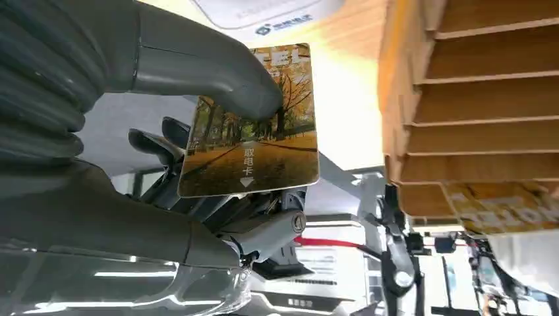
- the surface at 450,213 to the surface at 384,210 dist: 1763 millimetres
- the surface at 480,39 to the surface at 411,303 dist: 1853 millimetres
- the surface at 290,265 to the surface at 521,214 dist: 1288 millimetres
- depth reading for the surface at 521,214: 171 millimetres
- the surface at 411,303 or the surface at 290,265 farther away: the surface at 411,303
